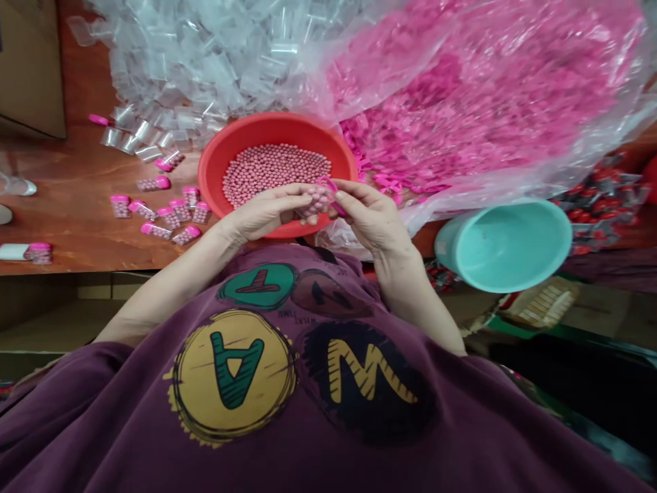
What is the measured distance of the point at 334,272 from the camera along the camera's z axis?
0.997ft

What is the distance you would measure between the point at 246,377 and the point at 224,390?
0.016 m

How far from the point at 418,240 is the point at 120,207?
82.0cm

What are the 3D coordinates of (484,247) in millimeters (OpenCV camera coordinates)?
(457, 0, 815)

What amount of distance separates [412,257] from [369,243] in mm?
53

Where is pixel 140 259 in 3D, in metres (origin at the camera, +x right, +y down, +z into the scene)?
(-0.484, 0.047, 0.459)

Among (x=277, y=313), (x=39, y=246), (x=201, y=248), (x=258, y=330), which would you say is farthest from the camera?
(x=39, y=246)

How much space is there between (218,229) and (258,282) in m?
0.111

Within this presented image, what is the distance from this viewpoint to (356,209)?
0.287 meters

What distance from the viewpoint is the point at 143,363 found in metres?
0.120

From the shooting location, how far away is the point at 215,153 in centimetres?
38.1

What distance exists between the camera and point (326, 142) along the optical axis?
1.527 feet

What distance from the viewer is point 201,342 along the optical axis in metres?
0.133

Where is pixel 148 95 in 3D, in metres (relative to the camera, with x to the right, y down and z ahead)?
(-0.366, -0.420, 0.359)

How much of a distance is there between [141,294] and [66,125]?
0.559 meters

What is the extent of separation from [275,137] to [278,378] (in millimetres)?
549

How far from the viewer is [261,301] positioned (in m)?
0.185

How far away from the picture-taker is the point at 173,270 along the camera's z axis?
0.238 metres

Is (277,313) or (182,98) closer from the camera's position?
(277,313)

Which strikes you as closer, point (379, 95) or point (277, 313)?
point (277, 313)

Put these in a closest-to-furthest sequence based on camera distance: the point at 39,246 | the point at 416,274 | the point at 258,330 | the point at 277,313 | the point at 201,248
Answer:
the point at 258,330
the point at 277,313
the point at 201,248
the point at 416,274
the point at 39,246

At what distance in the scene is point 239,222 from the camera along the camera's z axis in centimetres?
24.6
